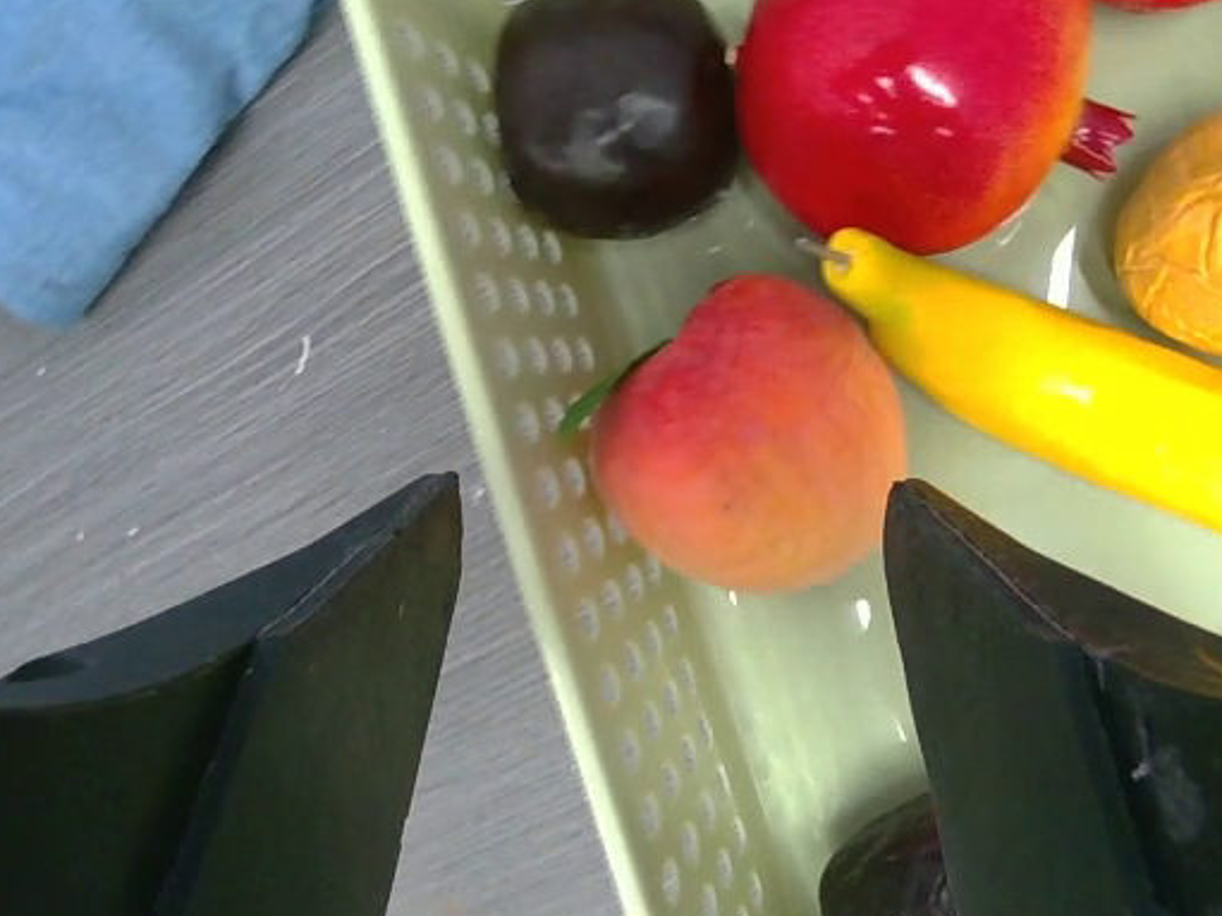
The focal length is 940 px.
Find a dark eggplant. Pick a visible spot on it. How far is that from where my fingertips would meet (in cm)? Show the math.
Where the fingertips would meet: pixel (669, 499), depth ≈ 14.9 cm
Dark eggplant: pixel (613, 77), depth ≈ 20.7 cm
Ahead = object depth - fingertip depth = 20.7 - 14.9 = 5.8 cm
Right of the fingertips ≈ -1.3 cm
Down from the fingertips ≈ -8.6 cm
Distance = sqrt(ahead^2 + right^2 + down^2) = sqrt(5.8^2 + (-1.3)^2 + (-8.6)^2) = 10.5 cm
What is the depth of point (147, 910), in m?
0.07
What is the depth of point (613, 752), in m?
0.19
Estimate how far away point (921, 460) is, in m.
0.25
